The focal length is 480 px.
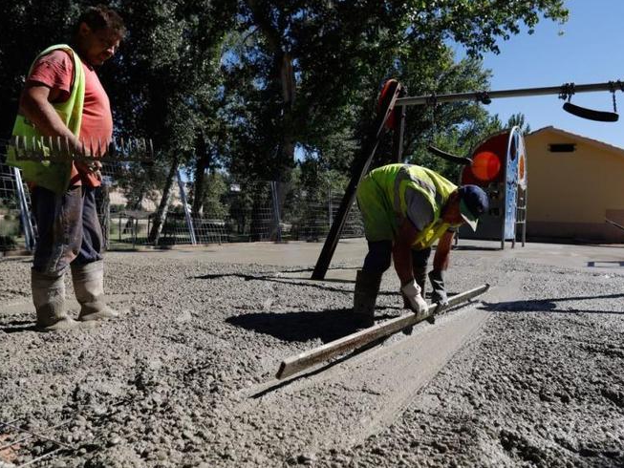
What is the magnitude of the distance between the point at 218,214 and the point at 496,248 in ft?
22.3

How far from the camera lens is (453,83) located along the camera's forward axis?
83.2 feet

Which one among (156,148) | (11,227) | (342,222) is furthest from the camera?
(156,148)

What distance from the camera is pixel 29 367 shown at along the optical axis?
7.85 feet

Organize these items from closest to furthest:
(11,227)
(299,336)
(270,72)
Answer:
1. (299,336)
2. (11,227)
3. (270,72)

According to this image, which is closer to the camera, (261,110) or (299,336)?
(299,336)

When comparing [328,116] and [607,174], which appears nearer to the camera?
[328,116]

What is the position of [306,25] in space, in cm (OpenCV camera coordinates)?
(-14, -596, 1384)

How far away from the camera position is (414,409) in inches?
81.3

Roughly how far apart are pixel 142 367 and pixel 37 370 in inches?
17.8

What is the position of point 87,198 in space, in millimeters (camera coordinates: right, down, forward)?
(-1377, -221, 3113)

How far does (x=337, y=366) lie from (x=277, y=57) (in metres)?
13.4

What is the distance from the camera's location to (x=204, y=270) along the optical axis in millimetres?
6039

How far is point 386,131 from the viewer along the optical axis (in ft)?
18.5

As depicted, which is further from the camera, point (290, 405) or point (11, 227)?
point (11, 227)

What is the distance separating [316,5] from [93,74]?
1204 cm

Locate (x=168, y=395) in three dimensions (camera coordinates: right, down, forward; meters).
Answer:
(-0.61, 0.69, 2.12)

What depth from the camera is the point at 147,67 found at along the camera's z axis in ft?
42.2

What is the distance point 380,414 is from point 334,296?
2.48 metres

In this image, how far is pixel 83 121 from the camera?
2.98 m

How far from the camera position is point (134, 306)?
12.3ft

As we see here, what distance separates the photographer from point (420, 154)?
26.9 meters

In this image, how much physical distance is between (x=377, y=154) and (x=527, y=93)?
2.18 meters
